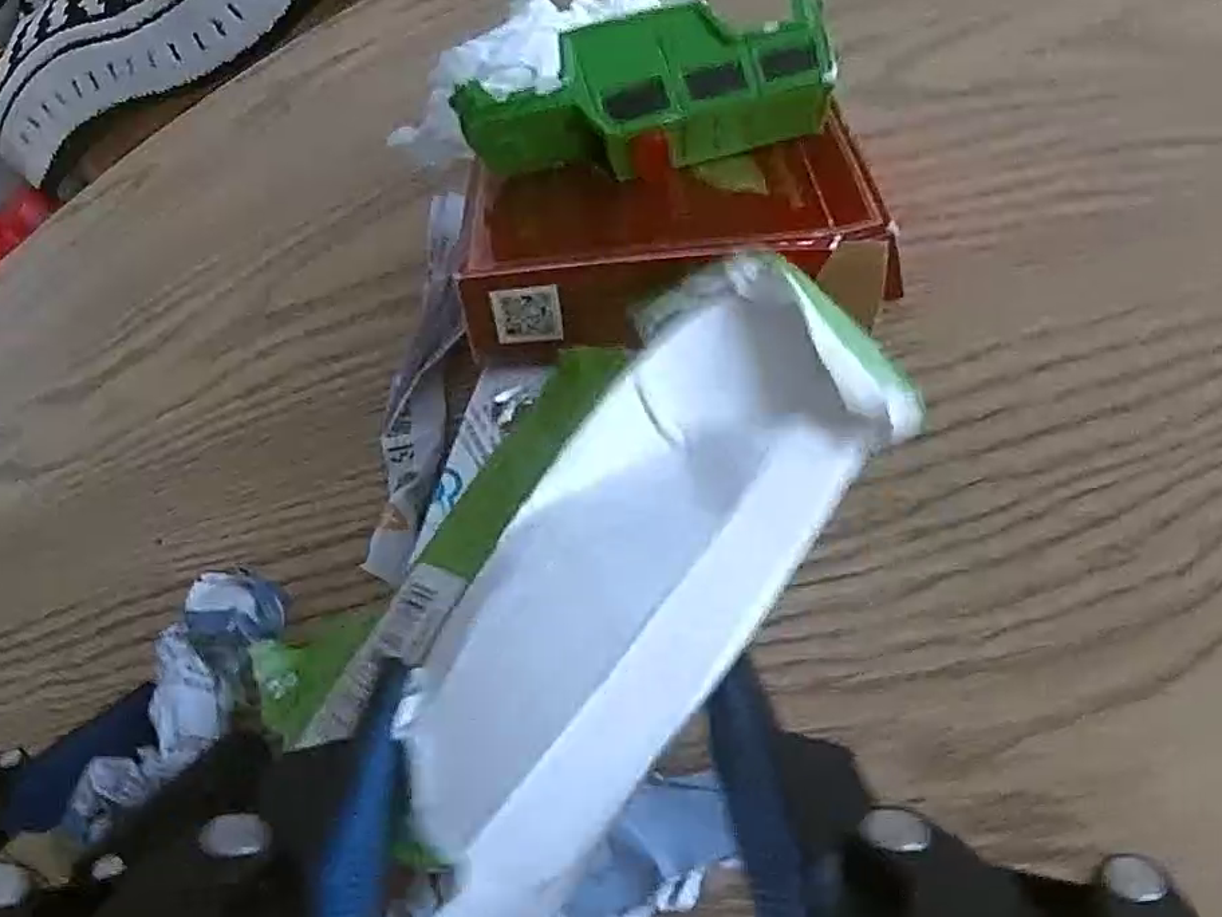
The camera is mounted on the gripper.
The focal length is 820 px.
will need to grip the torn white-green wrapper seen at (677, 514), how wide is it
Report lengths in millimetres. 34 millimetres.
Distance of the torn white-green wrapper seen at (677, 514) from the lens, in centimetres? 10.4 centimetres.
